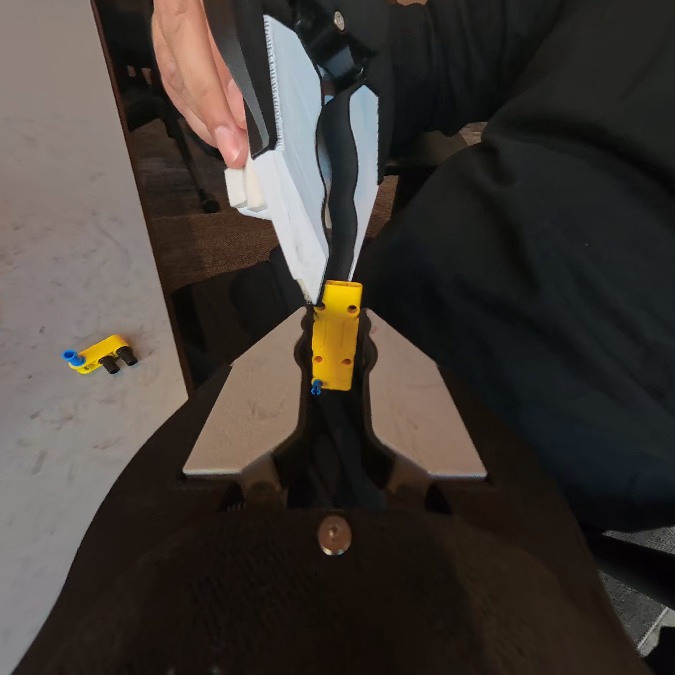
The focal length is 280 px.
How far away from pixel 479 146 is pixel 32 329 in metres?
0.33

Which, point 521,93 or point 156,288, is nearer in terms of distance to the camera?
point 156,288

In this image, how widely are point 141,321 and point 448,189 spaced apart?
229mm

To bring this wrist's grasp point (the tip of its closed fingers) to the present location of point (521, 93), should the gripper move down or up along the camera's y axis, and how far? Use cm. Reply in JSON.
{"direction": "up", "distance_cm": 17.5}

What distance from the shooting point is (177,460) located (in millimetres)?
66

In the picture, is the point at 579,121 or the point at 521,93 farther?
the point at 521,93

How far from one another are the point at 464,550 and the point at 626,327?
160 mm

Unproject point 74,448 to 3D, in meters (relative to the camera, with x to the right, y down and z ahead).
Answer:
(-0.117, 0.049, 0.125)

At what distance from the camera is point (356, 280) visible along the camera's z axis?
262mm

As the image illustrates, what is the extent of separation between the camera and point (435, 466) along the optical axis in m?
0.07

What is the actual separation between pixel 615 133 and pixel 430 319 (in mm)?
135

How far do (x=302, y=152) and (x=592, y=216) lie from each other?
0.15 m

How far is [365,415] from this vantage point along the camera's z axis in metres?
0.08

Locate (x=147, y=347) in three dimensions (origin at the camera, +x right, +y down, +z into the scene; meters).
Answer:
(-0.102, 0.005, 0.152)

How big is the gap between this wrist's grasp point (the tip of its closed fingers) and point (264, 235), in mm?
1035

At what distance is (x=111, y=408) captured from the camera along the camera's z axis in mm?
135

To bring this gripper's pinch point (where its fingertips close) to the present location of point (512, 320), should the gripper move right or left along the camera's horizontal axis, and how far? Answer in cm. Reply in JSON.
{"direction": "right", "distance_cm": 10.2}

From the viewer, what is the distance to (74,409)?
13.2cm

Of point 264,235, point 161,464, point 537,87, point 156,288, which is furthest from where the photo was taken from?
point 264,235

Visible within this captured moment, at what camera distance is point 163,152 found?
1128mm

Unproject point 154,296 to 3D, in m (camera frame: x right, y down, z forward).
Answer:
(-0.107, -0.024, 0.165)

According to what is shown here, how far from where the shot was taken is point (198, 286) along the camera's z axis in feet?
1.05

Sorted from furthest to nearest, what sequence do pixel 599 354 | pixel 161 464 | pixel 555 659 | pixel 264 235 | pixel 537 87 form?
pixel 264 235
pixel 537 87
pixel 599 354
pixel 161 464
pixel 555 659

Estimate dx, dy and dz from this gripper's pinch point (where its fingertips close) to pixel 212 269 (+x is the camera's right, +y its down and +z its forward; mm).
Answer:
(-425, -217, 809)

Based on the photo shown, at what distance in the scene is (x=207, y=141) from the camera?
0.17 m

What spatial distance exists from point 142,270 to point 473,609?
205mm

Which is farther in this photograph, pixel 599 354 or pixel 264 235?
pixel 264 235
